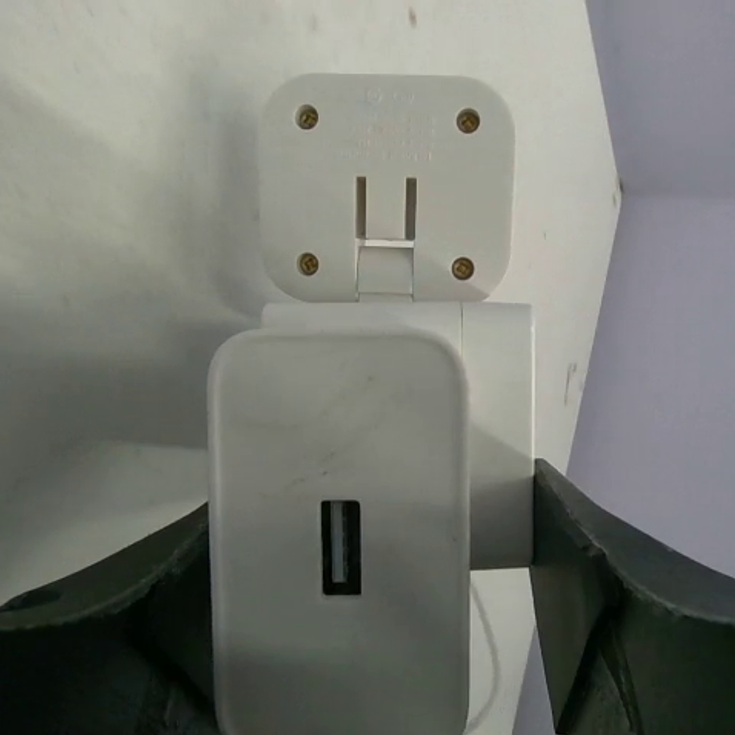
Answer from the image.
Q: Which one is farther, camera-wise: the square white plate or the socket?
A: The square white plate
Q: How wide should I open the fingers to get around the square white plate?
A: 0.058 m
